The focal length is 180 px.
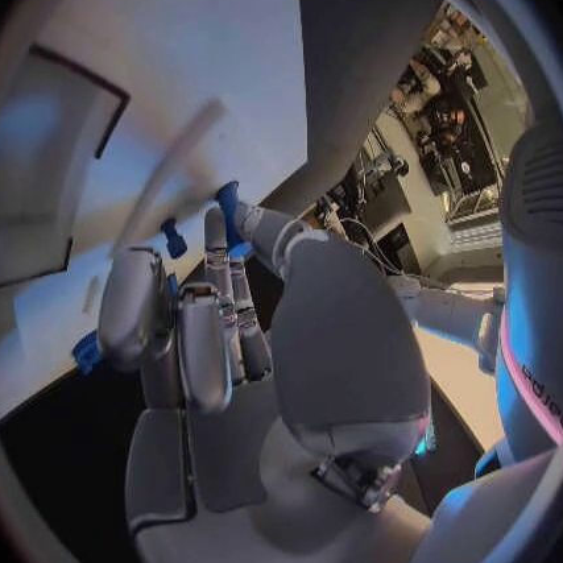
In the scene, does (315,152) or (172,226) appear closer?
(172,226)

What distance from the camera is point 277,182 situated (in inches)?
8.27

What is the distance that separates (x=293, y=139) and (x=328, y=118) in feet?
0.156

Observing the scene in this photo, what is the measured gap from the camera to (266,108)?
9.0 centimetres

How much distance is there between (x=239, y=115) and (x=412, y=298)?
46.8 cm

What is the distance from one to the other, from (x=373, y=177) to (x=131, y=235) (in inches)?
59.75

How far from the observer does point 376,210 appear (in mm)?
1228

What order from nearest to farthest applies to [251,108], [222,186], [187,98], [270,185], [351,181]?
1. [187,98]
2. [251,108]
3. [222,186]
4. [270,185]
5. [351,181]

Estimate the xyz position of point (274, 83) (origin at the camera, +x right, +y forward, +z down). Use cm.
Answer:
(-0.3, 7.6, -8.9)

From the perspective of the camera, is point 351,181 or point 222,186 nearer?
point 222,186

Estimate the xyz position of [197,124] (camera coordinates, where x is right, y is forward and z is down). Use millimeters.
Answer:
(-41, 67, -61)

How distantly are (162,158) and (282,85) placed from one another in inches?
2.97

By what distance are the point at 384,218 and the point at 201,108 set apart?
1.477 meters

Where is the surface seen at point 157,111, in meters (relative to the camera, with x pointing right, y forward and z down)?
(-0.049, 0.047, -0.054)

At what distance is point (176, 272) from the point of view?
203 mm

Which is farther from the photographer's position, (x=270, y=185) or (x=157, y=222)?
(x=270, y=185)

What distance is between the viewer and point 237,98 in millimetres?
71

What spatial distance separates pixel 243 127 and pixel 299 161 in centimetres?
12.5

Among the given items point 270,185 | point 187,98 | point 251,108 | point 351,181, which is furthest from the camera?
point 351,181

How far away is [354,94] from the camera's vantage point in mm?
131

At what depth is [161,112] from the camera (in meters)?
0.049

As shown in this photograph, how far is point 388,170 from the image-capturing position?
46.40 inches

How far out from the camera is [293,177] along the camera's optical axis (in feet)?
0.766
